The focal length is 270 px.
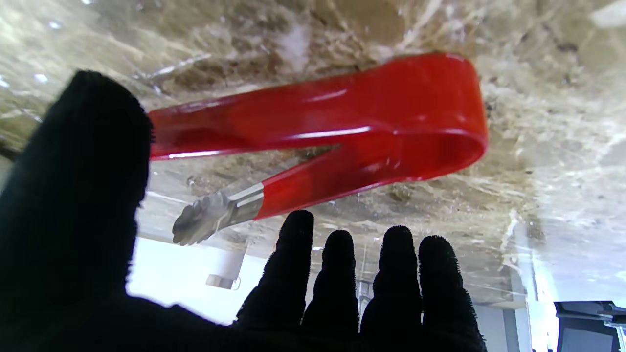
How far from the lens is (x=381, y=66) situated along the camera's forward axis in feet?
0.258

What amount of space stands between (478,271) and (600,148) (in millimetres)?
235

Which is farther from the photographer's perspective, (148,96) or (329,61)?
(148,96)

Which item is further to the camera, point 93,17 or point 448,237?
point 448,237

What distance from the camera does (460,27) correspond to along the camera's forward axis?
0.218 feet

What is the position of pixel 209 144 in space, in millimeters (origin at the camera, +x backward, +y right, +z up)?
(-84, -34, 11)

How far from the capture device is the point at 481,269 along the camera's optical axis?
27.6 centimetres

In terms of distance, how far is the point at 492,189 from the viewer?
0.133 m

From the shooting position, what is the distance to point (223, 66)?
92mm

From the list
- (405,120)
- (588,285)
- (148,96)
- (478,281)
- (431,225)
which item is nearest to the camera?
(405,120)

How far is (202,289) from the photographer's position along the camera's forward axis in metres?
0.512

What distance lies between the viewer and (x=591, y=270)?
21.8cm

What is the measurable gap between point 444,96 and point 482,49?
1.8 centimetres

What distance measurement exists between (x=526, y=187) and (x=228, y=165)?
0.156 m

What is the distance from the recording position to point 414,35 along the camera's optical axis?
71 millimetres

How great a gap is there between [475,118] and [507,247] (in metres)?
0.187

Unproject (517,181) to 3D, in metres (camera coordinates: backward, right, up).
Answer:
(-0.122, 0.092, 0.000)

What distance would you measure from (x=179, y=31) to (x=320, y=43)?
4.5cm

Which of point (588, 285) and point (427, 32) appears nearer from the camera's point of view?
point (427, 32)

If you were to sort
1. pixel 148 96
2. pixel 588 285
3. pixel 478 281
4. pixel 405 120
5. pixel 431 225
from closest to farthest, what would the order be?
pixel 405 120 → pixel 148 96 → pixel 431 225 → pixel 588 285 → pixel 478 281

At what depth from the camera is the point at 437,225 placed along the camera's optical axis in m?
0.189

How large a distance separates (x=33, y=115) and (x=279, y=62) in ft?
0.538

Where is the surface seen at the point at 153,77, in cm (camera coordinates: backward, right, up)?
(-10.4, -6.4, 4.0)
